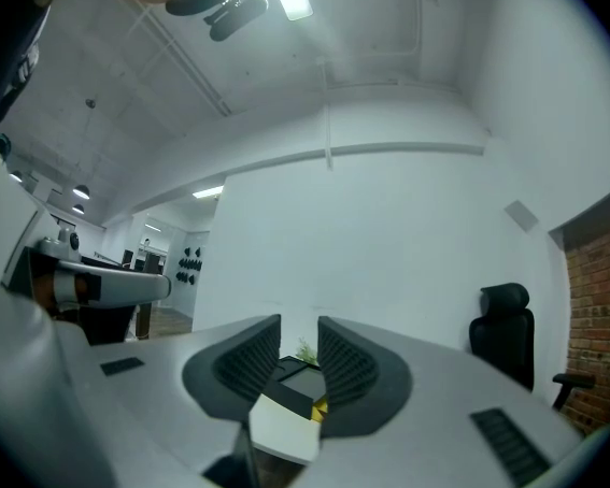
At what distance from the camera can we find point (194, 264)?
10.986 feet

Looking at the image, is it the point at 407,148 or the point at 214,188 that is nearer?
the point at 407,148

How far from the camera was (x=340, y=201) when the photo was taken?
0.987 m

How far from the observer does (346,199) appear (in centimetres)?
97.8

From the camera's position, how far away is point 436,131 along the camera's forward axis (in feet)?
2.829

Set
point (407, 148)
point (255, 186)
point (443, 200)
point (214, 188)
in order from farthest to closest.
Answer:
point (214, 188) → point (255, 186) → point (407, 148) → point (443, 200)

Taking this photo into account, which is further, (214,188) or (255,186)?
(214,188)

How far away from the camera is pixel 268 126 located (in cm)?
142.5

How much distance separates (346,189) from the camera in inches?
39.26

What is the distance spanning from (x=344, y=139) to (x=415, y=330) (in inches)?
51.52

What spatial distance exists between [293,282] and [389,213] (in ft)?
2.266

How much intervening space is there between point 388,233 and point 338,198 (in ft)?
1.244

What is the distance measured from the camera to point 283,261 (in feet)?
3.189

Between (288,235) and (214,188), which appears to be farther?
(214,188)

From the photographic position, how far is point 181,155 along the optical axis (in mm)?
1912

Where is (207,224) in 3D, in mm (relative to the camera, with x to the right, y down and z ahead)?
(-2359, -464, 3526)

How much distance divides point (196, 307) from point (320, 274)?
98.2cm

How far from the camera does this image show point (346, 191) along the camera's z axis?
99.3cm

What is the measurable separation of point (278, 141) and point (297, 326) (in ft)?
4.786

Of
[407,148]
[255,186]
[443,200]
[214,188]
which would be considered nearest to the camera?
[443,200]

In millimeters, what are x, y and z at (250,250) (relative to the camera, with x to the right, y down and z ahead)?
(-372, 49, 1066)

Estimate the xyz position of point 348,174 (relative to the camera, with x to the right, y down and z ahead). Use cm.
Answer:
(29.6, -47.2, 103.1)

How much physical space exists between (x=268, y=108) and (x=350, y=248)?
1925mm
